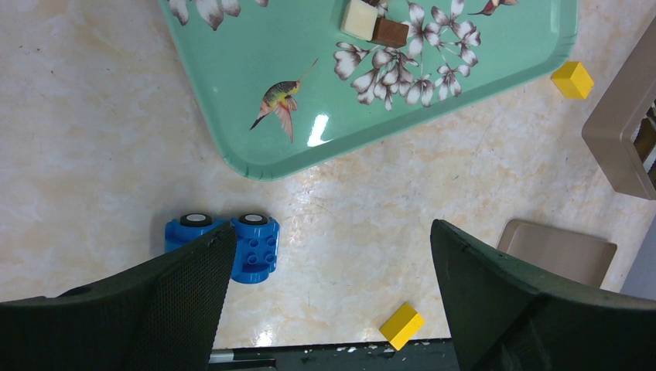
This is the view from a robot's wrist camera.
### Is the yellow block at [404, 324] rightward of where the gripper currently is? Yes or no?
Yes

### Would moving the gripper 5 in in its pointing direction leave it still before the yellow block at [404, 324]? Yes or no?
No

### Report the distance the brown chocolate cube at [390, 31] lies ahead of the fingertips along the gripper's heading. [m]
0.217 m

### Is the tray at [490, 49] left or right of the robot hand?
Right

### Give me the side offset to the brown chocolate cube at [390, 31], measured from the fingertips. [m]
Right by 0.050 m

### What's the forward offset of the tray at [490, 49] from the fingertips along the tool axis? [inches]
10.9 in

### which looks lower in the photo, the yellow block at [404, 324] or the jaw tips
The yellow block at [404, 324]

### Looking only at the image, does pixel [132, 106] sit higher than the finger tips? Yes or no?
Yes

